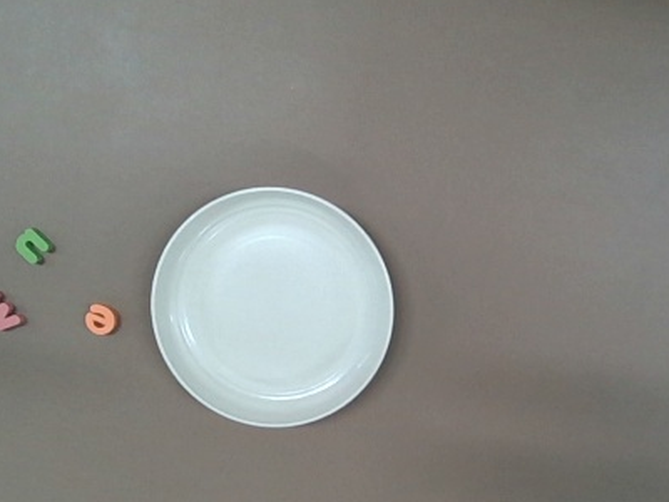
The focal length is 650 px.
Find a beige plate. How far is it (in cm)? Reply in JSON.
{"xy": [275, 307], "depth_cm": 54.7}
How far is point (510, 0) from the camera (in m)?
0.509
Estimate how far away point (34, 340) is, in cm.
56.1
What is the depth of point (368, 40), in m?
0.516
